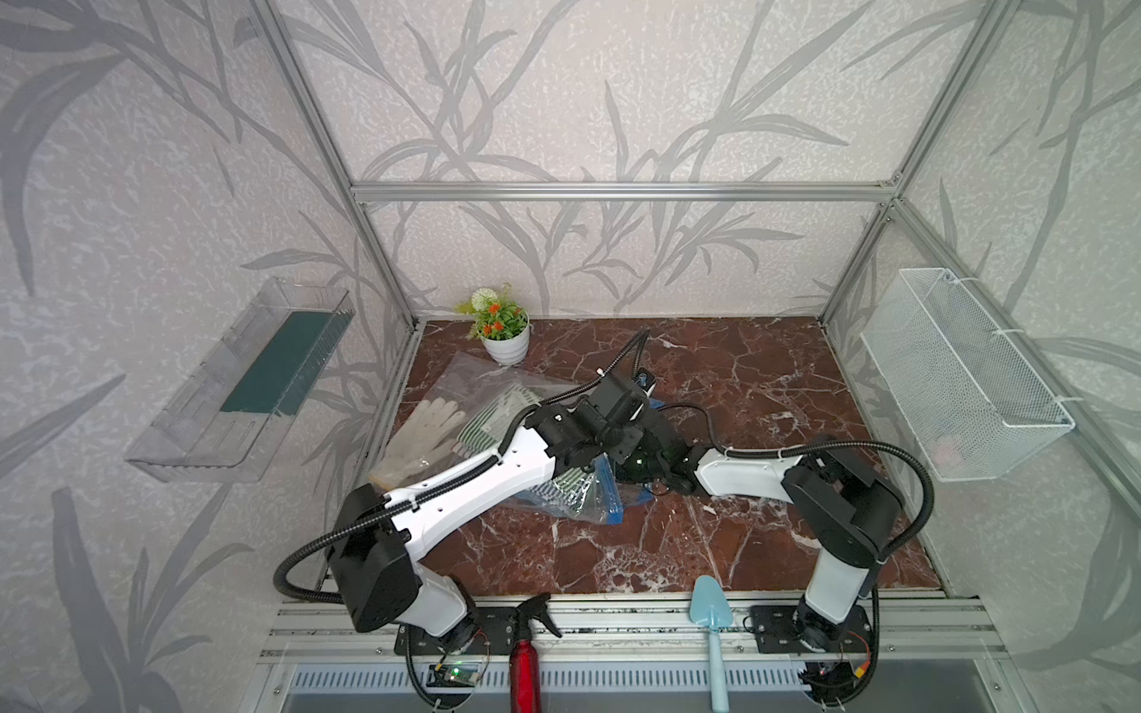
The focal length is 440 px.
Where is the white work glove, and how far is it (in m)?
(431, 420), 1.016 m
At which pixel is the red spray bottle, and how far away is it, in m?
(525, 664), 0.695 m
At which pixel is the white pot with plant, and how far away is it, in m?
(502, 325), 1.006 m
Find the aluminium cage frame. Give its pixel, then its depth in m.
(292, 636), 0.763 m
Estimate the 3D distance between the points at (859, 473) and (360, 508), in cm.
54.0
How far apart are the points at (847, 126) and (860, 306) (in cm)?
45.7
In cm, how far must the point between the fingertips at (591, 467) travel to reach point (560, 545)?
15.7
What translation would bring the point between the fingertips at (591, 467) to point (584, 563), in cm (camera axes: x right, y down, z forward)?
-1.2, 16.6, -6.2
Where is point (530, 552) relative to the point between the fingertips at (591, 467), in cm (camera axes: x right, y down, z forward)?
-11.5, 15.0, -5.0
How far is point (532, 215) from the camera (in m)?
1.031
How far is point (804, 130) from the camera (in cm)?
88.8
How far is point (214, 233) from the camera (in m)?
0.648
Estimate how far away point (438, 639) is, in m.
0.626
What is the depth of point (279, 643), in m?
0.746
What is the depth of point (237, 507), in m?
0.694
